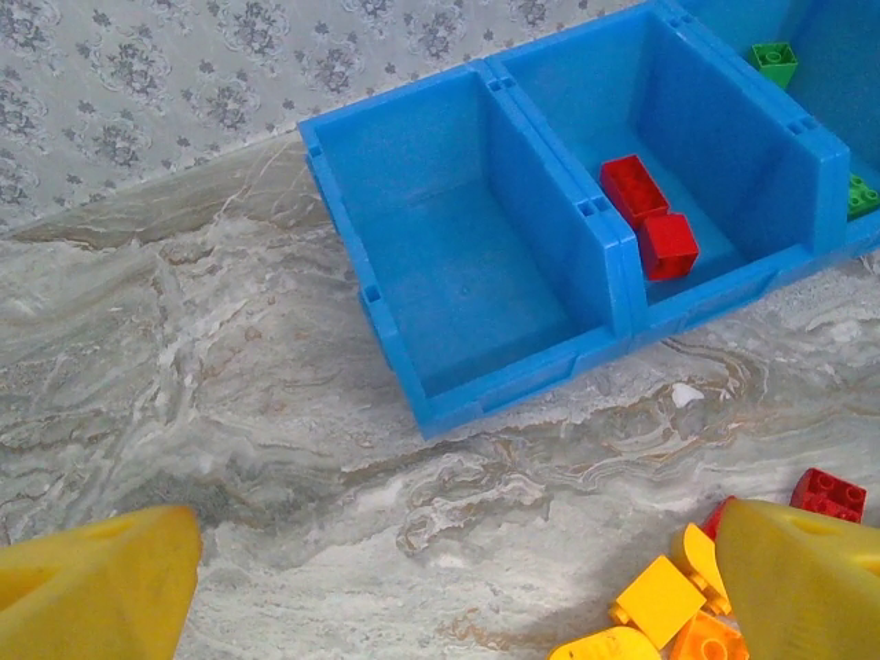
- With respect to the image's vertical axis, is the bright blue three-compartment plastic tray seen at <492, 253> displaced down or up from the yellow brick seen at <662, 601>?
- up
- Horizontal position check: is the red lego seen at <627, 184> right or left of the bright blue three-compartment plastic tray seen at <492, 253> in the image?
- right
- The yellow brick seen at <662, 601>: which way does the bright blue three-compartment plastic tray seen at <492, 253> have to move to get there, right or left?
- right
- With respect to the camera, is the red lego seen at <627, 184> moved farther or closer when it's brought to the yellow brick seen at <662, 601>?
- closer
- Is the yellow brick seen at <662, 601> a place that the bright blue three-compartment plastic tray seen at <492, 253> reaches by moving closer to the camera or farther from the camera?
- closer
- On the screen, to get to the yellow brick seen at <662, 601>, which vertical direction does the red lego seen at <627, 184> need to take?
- down
